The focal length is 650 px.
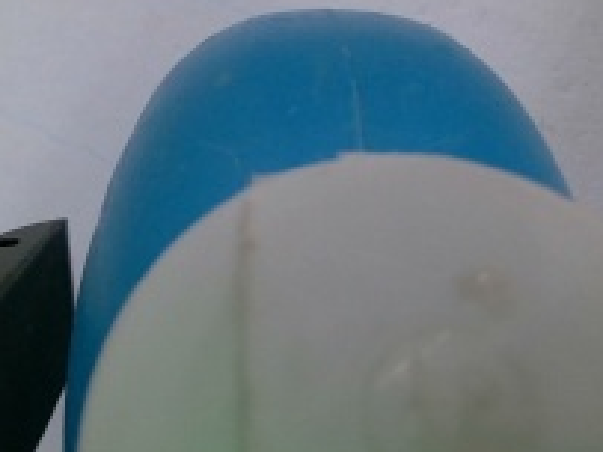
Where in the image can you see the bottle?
(313, 87)

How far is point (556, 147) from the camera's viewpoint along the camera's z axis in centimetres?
23.9

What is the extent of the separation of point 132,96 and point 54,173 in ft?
0.131

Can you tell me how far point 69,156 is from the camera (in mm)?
228

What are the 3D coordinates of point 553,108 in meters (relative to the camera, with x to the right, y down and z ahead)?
(0.090, -0.042, 0.242)

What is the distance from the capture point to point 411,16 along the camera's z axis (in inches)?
9.73

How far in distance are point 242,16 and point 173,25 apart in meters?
0.026

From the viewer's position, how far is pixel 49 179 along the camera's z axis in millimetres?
226

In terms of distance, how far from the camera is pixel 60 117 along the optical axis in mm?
231

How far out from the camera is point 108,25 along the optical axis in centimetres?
24.0

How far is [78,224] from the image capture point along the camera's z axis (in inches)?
8.77

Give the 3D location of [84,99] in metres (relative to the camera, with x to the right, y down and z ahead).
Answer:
(-0.080, -0.046, 0.233)

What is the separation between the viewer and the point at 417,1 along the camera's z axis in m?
0.249

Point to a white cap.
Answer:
(417,399)

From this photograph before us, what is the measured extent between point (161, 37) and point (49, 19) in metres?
0.044
